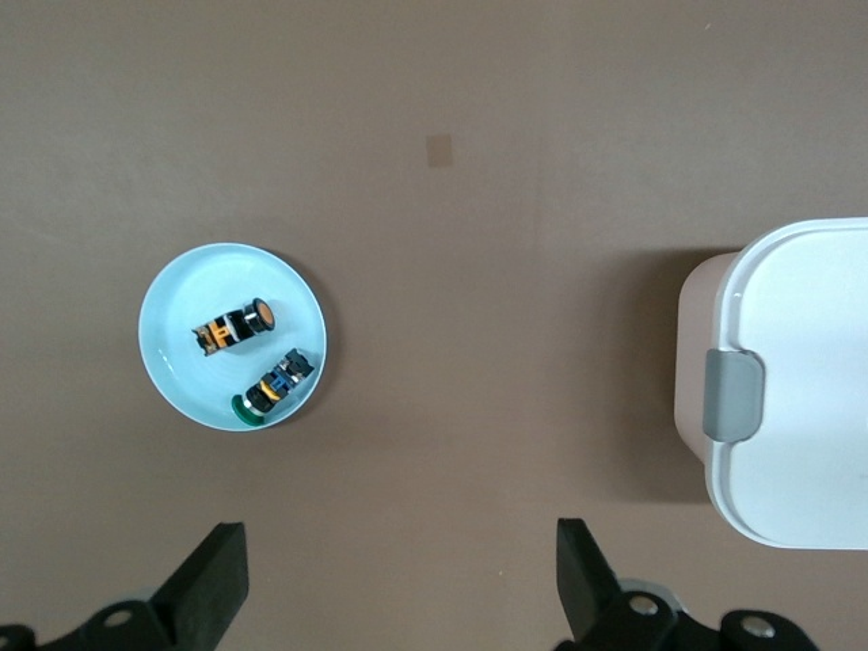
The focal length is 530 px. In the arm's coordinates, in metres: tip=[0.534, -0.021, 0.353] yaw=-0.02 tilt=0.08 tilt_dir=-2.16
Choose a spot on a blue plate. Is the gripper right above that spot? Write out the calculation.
Blue plate: at (214, 278)
Spot straight below the gripper: (443, 338)
Gap right in the image: about -0.226 m
Gap up in the image: about 0.062 m
Image right, in the arm's axes = (cos(yaw), sin(yaw)) = (cos(-0.02), sin(-0.02)) = (1.000, -0.020)
Image up, in the arm's axes = (-sin(yaw), cos(yaw)) = (0.020, 1.000)
Move = gap right * image right + gap up * image up = -0.226 * (1.000, -0.020) + 0.062 * (0.020, 1.000) = (-0.225, 0.067) m
Goal = tip + move = (0.534, -0.021) + (-0.225, 0.067) = (0.309, 0.046) m
Distance to move = sqrt((-0.225)^2 + 0.067^2) = 0.235 m
Lined up (within 0.02 m)? 0.235 >= 0.02, so no
